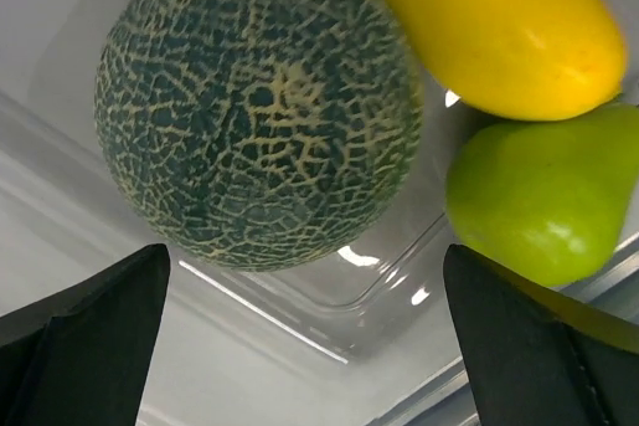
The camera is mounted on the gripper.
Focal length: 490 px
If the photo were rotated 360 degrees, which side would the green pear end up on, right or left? right
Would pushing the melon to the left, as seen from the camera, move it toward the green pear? no
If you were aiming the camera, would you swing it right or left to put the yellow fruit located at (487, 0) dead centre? right
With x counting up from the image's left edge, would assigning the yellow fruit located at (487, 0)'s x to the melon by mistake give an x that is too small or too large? too large
